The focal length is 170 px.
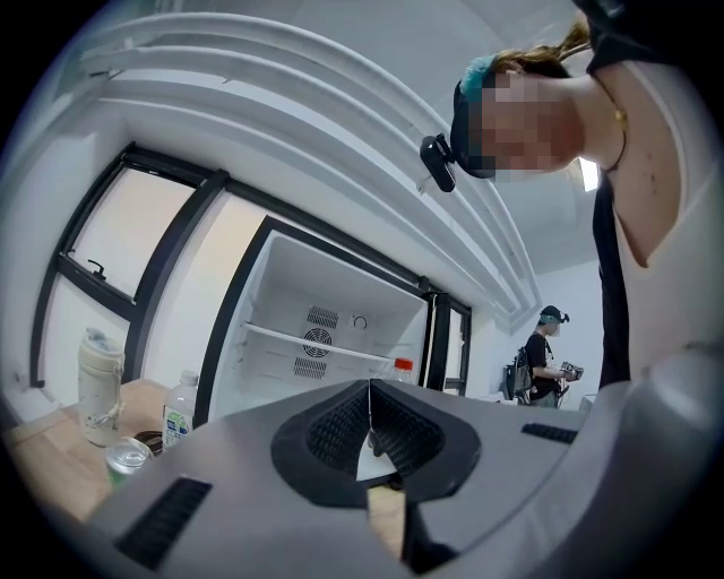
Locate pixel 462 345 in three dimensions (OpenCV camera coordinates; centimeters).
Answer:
(108.5, 60.9, 170.1)

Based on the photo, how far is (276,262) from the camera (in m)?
0.32

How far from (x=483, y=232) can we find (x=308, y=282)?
126.6cm

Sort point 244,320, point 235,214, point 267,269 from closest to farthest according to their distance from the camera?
point 244,320
point 267,269
point 235,214

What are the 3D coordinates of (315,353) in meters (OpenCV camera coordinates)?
(-0.134, 0.171, 0.440)

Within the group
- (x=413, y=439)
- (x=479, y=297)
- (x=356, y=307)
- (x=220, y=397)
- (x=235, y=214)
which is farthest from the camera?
(x=479, y=297)

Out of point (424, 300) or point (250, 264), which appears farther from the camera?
point (424, 300)

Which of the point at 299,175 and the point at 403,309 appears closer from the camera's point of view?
the point at 403,309

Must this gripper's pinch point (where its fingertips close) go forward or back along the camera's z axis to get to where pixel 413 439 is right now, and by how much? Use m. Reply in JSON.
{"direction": "back", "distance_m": 0.046}

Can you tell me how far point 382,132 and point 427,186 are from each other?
1.227 ft

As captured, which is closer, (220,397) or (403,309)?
(220,397)

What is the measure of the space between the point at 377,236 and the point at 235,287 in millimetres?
995

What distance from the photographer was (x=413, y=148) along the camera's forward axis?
2.260ft

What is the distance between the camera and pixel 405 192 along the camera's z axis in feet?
3.20

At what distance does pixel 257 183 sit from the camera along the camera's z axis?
31.48 inches

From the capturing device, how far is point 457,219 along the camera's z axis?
1026 mm

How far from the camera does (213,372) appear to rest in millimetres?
173

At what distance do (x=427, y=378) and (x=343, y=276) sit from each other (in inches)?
11.31

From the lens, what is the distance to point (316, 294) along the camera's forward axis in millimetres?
457

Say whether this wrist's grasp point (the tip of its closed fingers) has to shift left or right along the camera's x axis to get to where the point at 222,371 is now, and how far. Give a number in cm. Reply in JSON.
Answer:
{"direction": "left", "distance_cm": 20.3}

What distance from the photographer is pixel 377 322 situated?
542mm

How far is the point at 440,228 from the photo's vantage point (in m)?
1.19

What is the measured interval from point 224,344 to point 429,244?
1.26 meters

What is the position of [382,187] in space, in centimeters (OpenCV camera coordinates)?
(11.6, -65.3, 97.3)

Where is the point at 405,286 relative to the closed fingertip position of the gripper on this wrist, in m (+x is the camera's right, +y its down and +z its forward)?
(0.086, -0.063, 0.271)

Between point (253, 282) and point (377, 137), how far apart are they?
879mm

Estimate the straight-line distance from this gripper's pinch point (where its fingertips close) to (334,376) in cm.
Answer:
40.9
